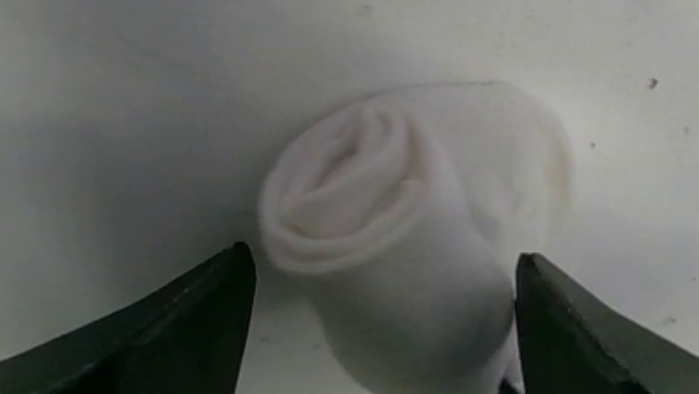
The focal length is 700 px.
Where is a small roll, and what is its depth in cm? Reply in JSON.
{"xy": [363, 208], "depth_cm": 14.0}
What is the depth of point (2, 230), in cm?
12.5
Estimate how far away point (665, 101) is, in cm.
19.1
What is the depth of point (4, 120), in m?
0.117
